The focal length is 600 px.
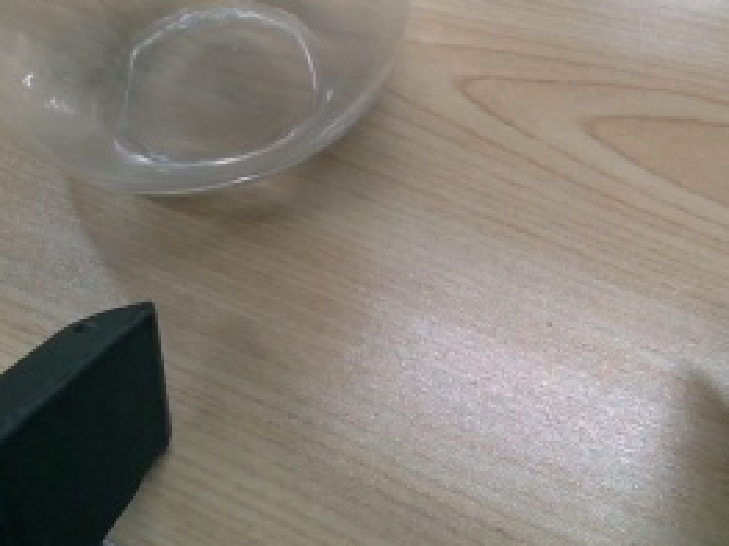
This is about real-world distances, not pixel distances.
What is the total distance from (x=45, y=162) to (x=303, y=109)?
5.4cm

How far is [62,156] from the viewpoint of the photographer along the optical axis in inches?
4.90

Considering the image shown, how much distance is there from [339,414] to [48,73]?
9.9 cm

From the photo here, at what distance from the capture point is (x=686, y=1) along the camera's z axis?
0.14 metres

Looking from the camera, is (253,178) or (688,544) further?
(253,178)

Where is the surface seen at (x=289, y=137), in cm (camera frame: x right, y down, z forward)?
(-1.5, -2.7, 12.4)

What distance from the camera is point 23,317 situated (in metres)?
0.11

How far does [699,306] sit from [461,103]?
0.205 ft

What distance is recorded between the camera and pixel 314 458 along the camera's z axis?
0.10 m

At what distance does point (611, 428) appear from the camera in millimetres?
94

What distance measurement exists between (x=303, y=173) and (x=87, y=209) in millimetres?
43

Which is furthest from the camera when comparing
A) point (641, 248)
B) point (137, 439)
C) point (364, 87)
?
point (364, 87)

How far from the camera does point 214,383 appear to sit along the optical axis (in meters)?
0.10

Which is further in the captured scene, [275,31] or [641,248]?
[275,31]

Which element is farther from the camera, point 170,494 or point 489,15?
point 489,15

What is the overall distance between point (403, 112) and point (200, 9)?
55 mm

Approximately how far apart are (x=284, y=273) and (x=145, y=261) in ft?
0.09

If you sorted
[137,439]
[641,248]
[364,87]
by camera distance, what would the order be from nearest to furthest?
1. [137,439]
2. [641,248]
3. [364,87]

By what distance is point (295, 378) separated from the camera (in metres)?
0.10

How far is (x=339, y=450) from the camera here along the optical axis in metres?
0.10

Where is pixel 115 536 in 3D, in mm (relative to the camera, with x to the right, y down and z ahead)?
(-37, 40, 91)

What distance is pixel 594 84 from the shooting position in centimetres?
12.9

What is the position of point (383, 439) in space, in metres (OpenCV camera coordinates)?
(0.003, 0.027, 0.096)
